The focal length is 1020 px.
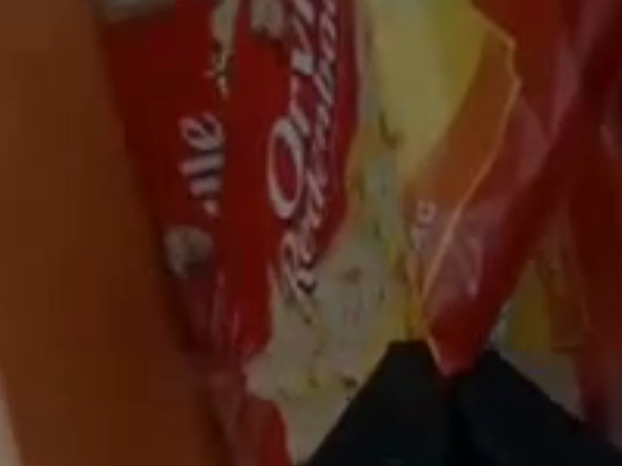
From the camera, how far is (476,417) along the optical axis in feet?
0.28

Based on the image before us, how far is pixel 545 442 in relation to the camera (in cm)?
7.9

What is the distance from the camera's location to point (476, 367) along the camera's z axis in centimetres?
9.6

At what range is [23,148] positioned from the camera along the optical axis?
172 mm
